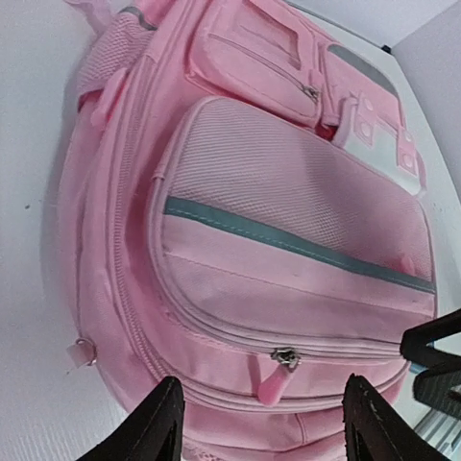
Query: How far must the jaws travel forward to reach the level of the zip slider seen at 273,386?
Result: 4.0 cm
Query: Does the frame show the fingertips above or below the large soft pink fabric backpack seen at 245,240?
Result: Below
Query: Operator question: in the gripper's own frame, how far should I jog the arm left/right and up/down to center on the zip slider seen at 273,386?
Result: 0.2 cm to the right, 5.2 cm down
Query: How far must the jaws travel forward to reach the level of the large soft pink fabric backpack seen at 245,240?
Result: 7.9 cm
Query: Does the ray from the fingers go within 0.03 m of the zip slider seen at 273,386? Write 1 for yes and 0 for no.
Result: 0
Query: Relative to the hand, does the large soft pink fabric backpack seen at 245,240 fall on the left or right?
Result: Left
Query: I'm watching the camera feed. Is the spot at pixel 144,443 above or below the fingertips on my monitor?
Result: Below
